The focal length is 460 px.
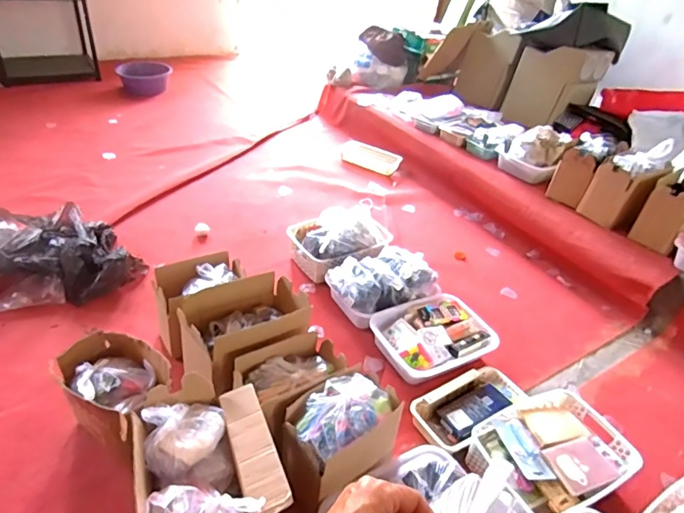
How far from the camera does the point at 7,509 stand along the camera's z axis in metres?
0.76

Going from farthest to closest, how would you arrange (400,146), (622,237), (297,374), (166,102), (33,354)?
(166,102) → (400,146) → (622,237) → (33,354) → (297,374)

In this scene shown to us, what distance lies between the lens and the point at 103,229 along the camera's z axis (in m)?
1.40

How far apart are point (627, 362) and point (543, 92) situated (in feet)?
4.62

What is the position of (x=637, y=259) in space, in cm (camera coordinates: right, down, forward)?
(85.8, 0.8, 144.2)

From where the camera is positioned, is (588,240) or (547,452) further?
(588,240)

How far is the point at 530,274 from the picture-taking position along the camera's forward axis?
1598 millimetres

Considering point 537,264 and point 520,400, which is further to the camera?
point 537,264

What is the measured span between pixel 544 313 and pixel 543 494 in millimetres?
687

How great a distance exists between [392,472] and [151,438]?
0.43 meters

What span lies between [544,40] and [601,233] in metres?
1.20

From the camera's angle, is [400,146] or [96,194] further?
[400,146]

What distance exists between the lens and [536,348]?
130.8 centimetres

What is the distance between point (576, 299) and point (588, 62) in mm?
1180

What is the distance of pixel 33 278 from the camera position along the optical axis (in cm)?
117.2

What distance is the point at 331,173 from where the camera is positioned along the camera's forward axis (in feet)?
6.76

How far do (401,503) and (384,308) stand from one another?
34.59 inches

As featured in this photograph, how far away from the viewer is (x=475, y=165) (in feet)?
6.17

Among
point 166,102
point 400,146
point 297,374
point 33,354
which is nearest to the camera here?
point 297,374

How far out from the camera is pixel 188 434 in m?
0.71

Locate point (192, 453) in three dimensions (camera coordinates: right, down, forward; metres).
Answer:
(-0.235, 0.308, 0.708)

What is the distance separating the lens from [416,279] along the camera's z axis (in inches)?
51.06

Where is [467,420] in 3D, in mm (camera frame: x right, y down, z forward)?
(262, 346, 1008)
